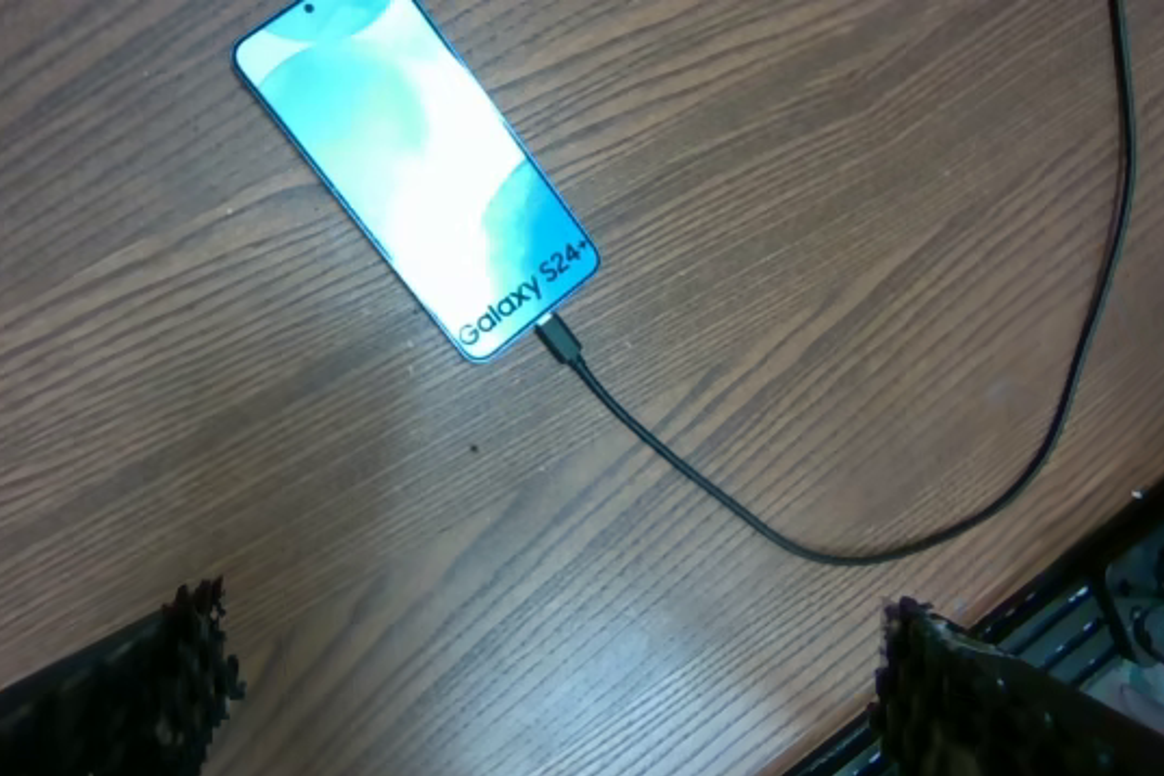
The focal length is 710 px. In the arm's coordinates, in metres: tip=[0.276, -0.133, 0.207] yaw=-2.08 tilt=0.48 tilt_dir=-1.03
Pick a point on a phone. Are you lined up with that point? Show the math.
Phone: pixel (354, 72)
Spot straight below the gripper: (431, 444)
Gap right in the picture ≈ -0.032 m
Gap up in the picture ≈ 0.153 m
Picture right, in the arm's axes = (cos(yaw), sin(yaw)) = (cos(-2.08), sin(-2.08)) = (-0.487, -0.873)
Picture up, in the arm's axes = (-sin(yaw), cos(yaw)) = (0.873, -0.487)
Move = gap right × picture right + gap up × picture up = -0.032 × (-0.487, -0.873) + 0.153 × (0.873, -0.487) = (0.149, -0.047) m
Goal = tip + move = (0.276, -0.133) + (0.149, -0.047) = (0.425, -0.180) m
Length of the move = √(0.149² + (-0.047)²) = 0.156 m
Lined up (within 0.02 m)? 0.156 ≥ 0.02, so no
